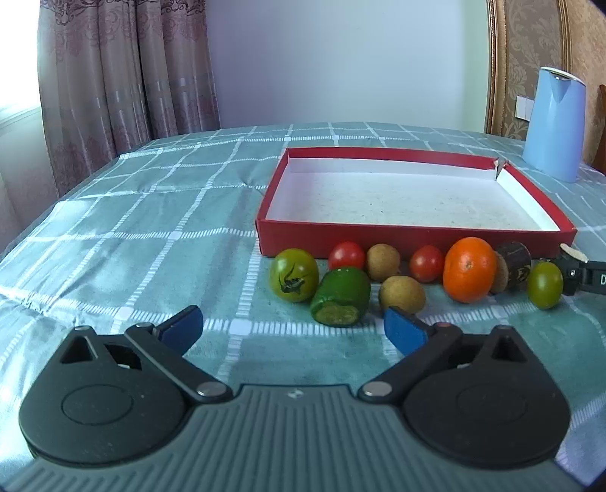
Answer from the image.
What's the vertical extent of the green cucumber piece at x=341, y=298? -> 27mm
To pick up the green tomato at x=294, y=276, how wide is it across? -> 31mm
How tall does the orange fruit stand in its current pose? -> 39mm
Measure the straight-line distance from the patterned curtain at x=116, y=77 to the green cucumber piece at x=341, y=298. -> 949mm
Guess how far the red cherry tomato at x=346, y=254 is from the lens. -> 193mm
